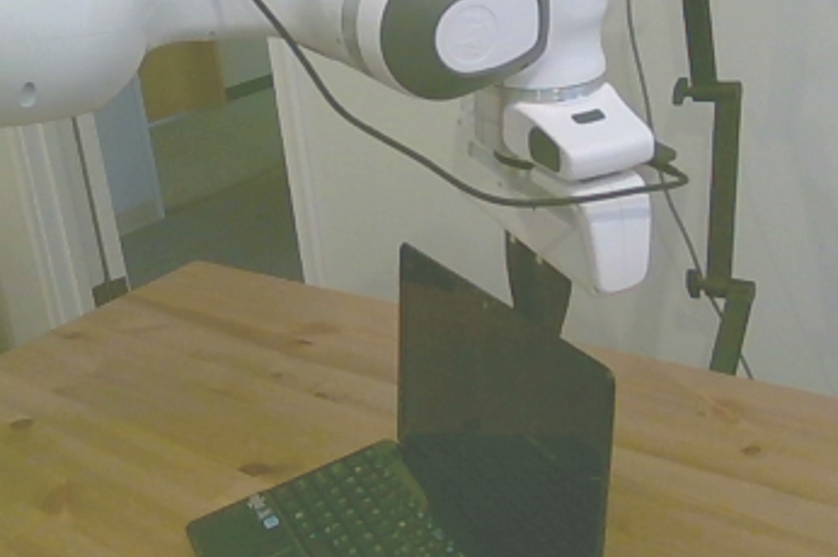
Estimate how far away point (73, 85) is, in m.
0.439
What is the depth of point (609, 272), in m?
0.582
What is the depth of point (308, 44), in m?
0.633
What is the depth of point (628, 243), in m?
0.581
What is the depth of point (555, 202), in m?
0.622
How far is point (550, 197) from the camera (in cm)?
62.7
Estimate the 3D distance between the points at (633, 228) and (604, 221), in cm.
2.2
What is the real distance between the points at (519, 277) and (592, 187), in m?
0.147
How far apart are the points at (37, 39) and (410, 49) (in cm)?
20.4
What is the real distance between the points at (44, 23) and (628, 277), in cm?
37.4
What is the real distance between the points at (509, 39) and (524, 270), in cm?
22.0
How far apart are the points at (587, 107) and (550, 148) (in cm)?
4.1
